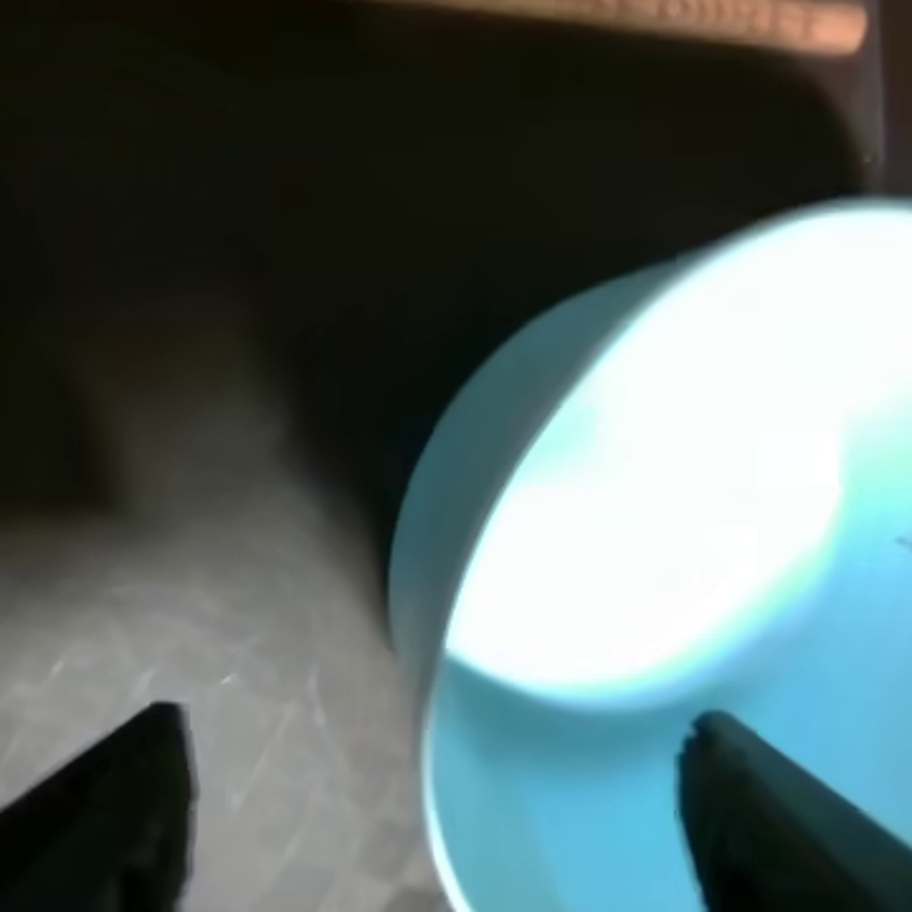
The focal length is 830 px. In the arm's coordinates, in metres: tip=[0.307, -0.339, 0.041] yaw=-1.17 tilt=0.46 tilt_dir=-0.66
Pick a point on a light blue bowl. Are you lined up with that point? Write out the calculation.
Light blue bowl: pixel (766, 482)
Spot straight below the gripper: (327, 607)
Offset right in the picture ~ 0.081 m
Offset up in the picture ~ 0.016 m
Picture right, in the arm's axes = (cos(yaw), sin(yaw)) = (cos(-1.17), sin(-1.17)) = (0.390, -0.921)
Picture up, in the arm's axes = (-sin(yaw), cos(yaw)) = (0.921, 0.390)
Move = offset right * picture right + offset up * picture up = 0.081 * (0.390, -0.921) + 0.016 * (0.921, 0.390) = (0.046, -0.068) m
Target = tip + move = (0.307, -0.339) + (0.046, -0.068) = (0.353, -0.407) m
Length of the move = sqrt(0.046**2 + (-0.068)**2) = 0.082 m
Lined up (within 0.02 m)? 0.082 >= 0.02, so no
